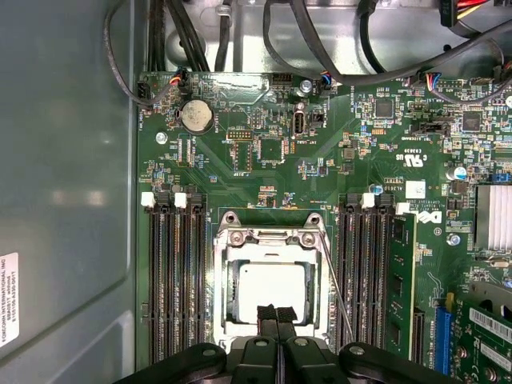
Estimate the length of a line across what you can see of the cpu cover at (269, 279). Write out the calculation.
Actual span ~ 7.5 cm
Endpoints: (214, 279), (328, 279)
Apparent span = 328 - 214 = 114 px
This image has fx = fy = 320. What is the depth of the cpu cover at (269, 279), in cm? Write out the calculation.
Depth = focal length * actual span / apparent span = 320 * 7.5 / 114 = 21.1 cm
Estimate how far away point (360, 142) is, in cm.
20.8
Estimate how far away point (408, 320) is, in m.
0.179
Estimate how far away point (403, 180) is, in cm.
20.9
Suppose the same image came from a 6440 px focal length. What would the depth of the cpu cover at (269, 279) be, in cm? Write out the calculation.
Depth = focal length * actual span / apparent span = 6440 * 7.5 / 114 = 423.7 cm
